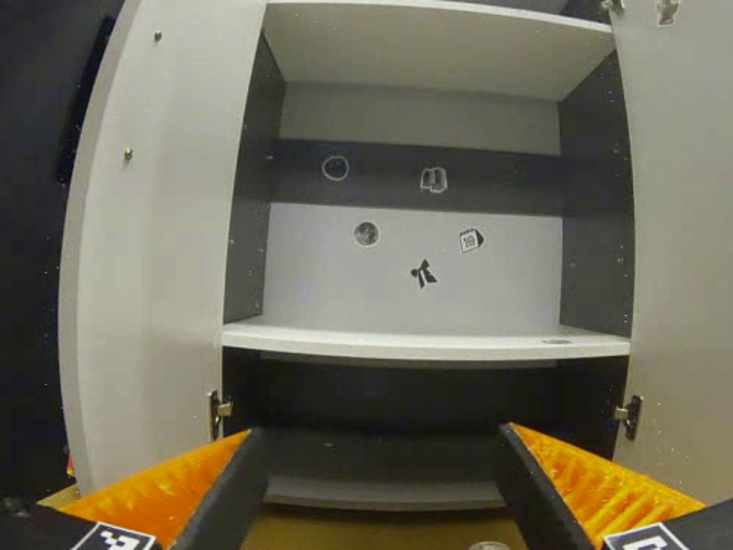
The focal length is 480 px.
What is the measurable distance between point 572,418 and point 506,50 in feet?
1.953

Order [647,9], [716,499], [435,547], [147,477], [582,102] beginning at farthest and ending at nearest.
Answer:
[582,102] > [435,547] > [647,9] > [716,499] > [147,477]

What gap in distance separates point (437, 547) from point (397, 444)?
0.188 metres

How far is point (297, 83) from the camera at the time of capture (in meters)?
0.711

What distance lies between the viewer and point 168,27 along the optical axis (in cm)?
25.1

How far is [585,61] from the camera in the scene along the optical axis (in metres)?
0.553

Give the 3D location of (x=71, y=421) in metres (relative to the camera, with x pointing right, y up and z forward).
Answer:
(-0.154, -0.090, 0.202)

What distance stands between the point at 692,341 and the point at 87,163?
0.483 metres

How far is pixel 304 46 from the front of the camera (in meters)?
0.583

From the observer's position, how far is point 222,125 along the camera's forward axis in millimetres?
400

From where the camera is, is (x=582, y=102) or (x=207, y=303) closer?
(x=207, y=303)

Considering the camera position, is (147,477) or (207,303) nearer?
(147,477)

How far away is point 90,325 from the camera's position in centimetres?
21.5

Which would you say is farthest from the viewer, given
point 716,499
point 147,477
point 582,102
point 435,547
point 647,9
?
point 582,102

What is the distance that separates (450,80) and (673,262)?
468 millimetres

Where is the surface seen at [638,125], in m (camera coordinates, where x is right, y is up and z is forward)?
(0.307, 0.185, 0.449)

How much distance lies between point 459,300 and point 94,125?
61.7 cm

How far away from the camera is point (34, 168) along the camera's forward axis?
0.794 m

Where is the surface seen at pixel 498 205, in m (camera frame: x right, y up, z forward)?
(0.208, 0.123, 0.723)

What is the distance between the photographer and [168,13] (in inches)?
9.67

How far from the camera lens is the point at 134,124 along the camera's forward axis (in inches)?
9.48

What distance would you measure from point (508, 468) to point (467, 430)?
638 millimetres

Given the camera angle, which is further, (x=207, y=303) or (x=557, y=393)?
(x=557, y=393)
